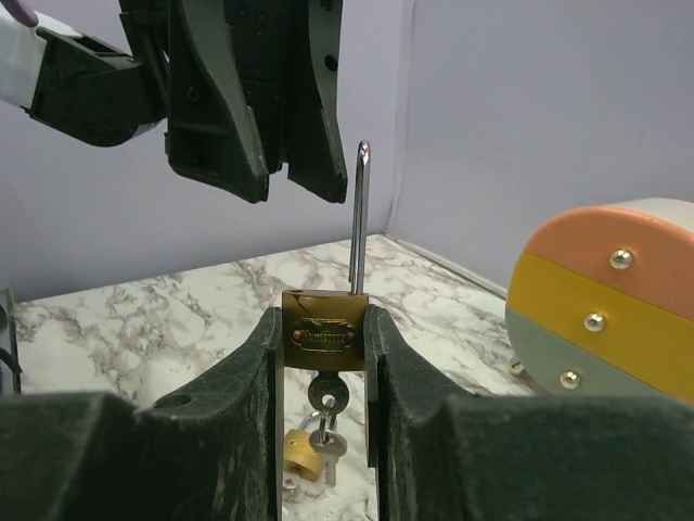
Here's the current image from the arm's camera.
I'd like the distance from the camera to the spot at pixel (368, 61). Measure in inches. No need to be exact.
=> ~34 inches
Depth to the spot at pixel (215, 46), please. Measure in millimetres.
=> ~188 millimetres
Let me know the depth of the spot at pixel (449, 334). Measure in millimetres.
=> ~651 millimetres
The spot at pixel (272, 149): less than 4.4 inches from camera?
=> nope
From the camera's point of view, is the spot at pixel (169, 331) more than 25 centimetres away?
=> yep
